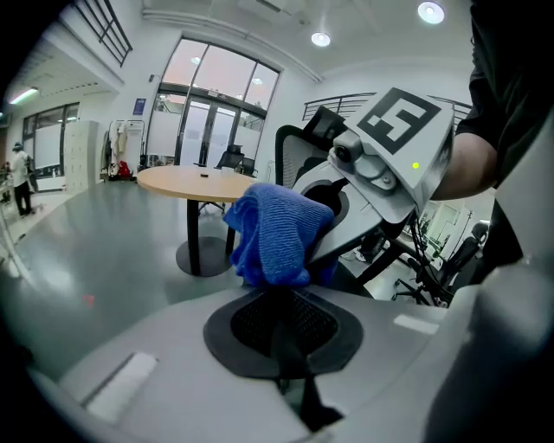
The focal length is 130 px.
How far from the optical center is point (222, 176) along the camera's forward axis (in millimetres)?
1019

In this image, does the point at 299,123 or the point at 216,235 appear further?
the point at 299,123

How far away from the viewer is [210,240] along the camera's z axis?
139.3cm

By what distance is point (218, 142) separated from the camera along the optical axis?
357.7 centimetres

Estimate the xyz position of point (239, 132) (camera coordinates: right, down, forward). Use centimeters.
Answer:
(-130.5, -278.6, 378.2)

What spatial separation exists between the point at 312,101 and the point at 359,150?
5652mm

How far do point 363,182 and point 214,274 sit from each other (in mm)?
1215

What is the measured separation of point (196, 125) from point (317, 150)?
168.19 inches

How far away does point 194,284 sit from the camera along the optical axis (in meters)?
0.859

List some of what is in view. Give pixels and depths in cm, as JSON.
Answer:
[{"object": "cloth", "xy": [278, 233], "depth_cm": 10.0}]

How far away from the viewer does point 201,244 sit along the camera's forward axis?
4.226 feet

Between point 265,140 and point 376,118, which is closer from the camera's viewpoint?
point 376,118

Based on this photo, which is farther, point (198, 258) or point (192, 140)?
point (192, 140)

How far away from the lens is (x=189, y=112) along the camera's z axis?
8.714 ft

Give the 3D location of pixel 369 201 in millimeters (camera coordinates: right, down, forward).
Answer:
(91, -16, 116)

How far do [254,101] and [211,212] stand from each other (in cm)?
406.3

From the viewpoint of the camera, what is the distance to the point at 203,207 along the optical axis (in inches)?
77.75

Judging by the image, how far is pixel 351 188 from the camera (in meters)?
0.130
